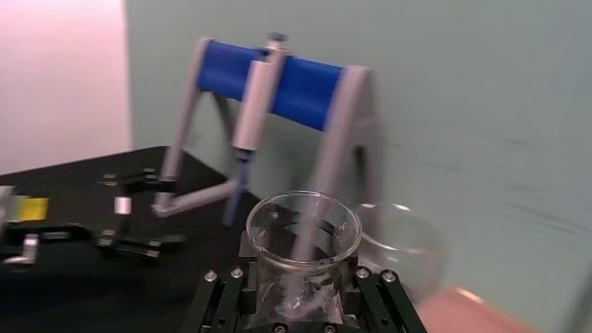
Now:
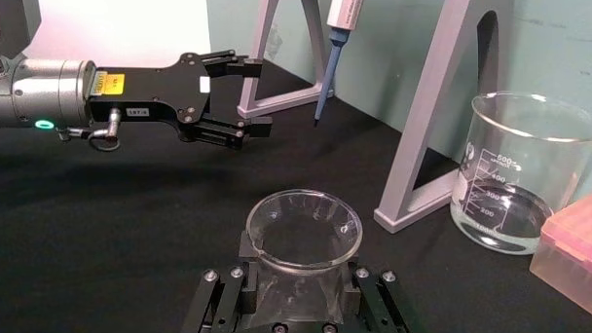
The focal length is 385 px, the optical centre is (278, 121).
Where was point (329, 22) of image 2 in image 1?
[235, 144]
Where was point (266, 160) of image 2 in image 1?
[181, 262]
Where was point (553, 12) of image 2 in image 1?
[408, 140]
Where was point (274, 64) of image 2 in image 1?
[192, 157]
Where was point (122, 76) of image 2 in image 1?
[45, 200]
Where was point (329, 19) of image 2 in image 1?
[235, 142]
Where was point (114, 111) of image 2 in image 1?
[32, 236]
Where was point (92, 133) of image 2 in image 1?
[9, 259]
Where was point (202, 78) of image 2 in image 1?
[120, 199]
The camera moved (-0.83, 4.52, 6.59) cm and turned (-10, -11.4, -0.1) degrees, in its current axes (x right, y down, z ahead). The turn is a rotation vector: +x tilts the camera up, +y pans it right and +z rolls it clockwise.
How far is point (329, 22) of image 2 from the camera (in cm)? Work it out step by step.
Match in image 1: (235, 144)
Lens distortion: small
With the camera's turn undone = (235, 144) rotated by (10, 11.4, 0.1) degrees = (312, 76)
Parallax in y = 76 - 22 = 54 px
Pixels from centre = 76 - 121 = -45 px
Depth = (focal length · move down - pixels from centre · move ahead) / parallax = (385 · 4.52 - (-45) · 6.59) / 54 = (1740.2 - (-296.55)) / 54 = 2036.75 / 54 = 37.7 cm
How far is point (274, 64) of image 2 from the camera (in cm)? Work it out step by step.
Match in image 1: (192, 157)
Lens distortion: small
With the camera's turn undone = (192, 157) rotated by (10, 11.4, 0.1) degrees = (270, 89)
Parallax in y = 89 - 64 = 25 px
Pixels from centre = 89 - 121 = -32 px
Depth = (focal length · move down - pixels from centre · move ahead) / parallax = (385 · 4.52 - (-32) · 6.59) / 25 = (1740.2 - (-210.88)) / 25 = 1951.08 / 25 = 78.0 cm
